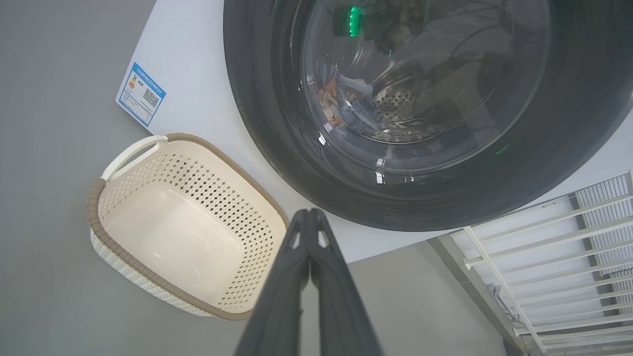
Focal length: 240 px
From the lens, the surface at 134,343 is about 0.31 metres away.
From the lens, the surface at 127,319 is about 0.32 metres away.
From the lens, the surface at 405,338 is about 0.77 metres away.
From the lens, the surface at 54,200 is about 0.32 metres away.
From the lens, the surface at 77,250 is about 0.31 metres away.
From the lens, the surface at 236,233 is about 0.50 metres away.
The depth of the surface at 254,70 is 0.30 metres.
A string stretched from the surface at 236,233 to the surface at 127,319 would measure 0.22 metres.
